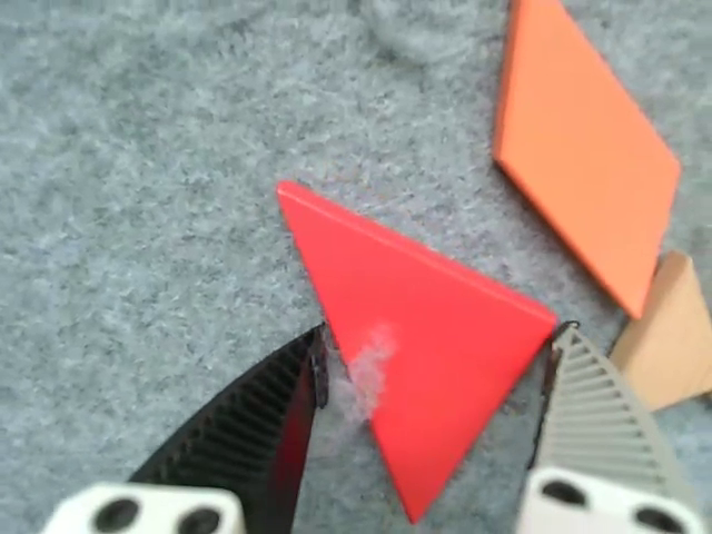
range to pixel <487, 38> (mm):
99
the orange parallelogram near <583, 167> depth from viewpoint (mm):
98
greater camera distance (pixel <591, 47>, the red triangle near <424, 334>):
red triangle near <424, 334>
the tan triangle near <668, 349> to the orange parallelogram near <583, 167> dist (mm):
47
the tan triangle near <668, 349> z distance from camera (mm):
111
distance from camera to pixel <490, 244> (mm):
113
point-to-point distance the red triangle near <424, 334>–pixel <605, 513> (mm):
54
